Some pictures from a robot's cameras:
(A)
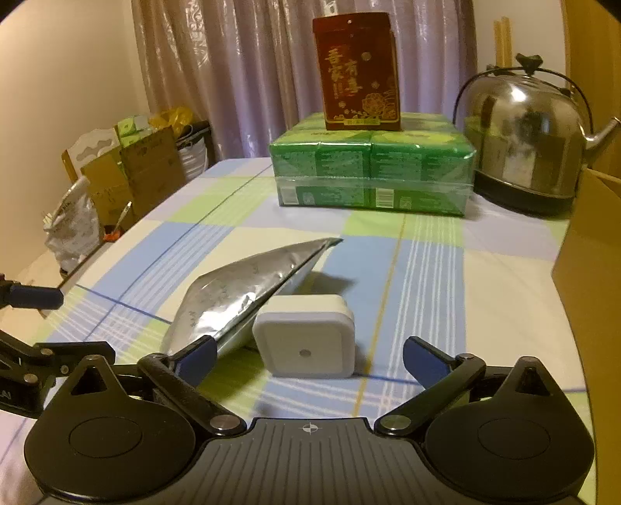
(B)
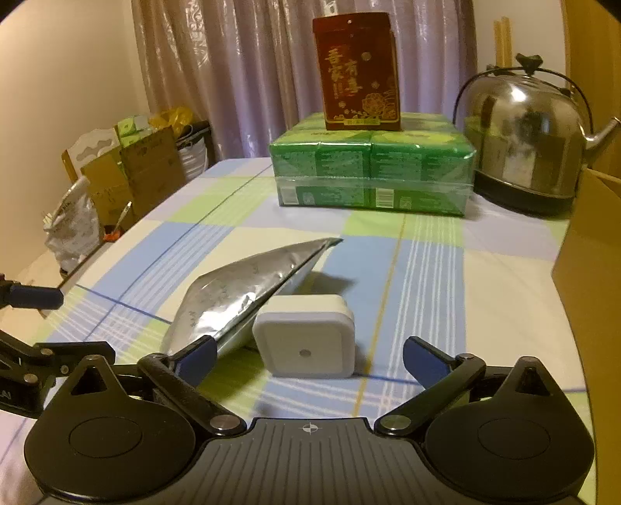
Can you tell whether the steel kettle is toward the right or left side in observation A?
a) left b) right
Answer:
b)
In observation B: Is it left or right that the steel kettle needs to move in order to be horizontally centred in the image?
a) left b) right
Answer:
a)
